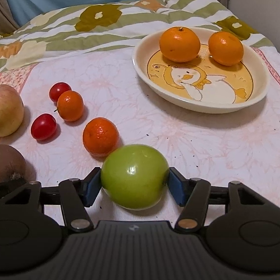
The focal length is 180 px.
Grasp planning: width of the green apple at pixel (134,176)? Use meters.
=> Best guess: 0.047 m.
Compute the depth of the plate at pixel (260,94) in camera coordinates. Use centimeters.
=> That's 17.1 cm.
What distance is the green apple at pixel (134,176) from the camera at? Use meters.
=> It's 0.114 m away.
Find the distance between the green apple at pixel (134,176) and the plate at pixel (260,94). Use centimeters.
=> My estimate is 17.1 cm.
